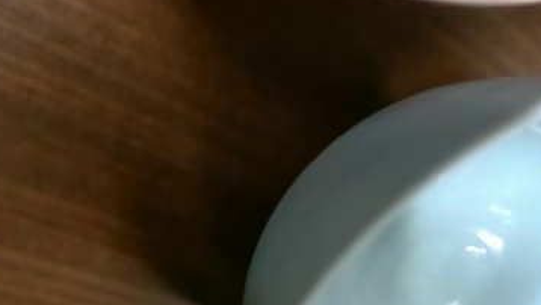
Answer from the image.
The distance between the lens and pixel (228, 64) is 9.5 centimetres.
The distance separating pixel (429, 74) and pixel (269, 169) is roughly 4.2 centimetres.
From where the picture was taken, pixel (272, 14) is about 9.6 centimetres away.
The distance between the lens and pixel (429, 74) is 11.2 centimetres.
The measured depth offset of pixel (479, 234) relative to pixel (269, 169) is 2.0 centimetres.
